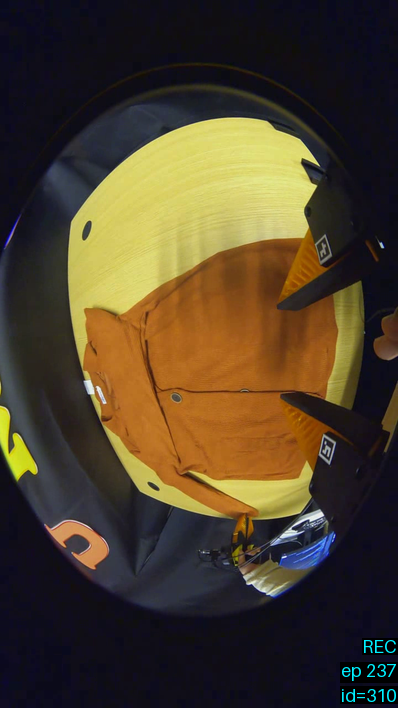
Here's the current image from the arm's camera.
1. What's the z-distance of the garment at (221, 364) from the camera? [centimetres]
Roughly 26.0 centimeters.
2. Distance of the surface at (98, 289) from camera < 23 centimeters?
Nope.
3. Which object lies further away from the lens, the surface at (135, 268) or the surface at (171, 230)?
The surface at (135, 268).
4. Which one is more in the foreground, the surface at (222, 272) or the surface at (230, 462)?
The surface at (222, 272).
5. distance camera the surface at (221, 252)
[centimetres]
Roughly 21.2 centimeters.
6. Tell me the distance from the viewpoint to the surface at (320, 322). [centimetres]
Roughly 18.9 centimeters.
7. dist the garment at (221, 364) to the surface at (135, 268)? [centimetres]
Roughly 23.6 centimeters.
